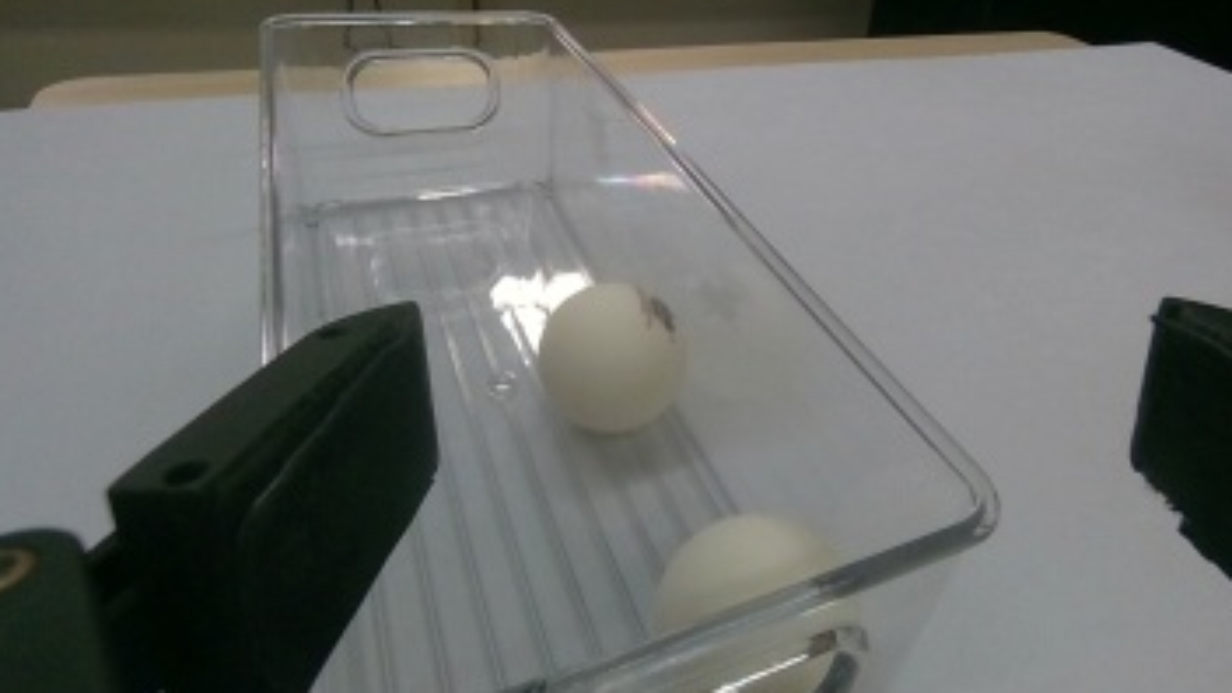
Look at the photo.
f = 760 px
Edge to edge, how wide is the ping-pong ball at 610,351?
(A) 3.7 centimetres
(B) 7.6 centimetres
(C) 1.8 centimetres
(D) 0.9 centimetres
(A)
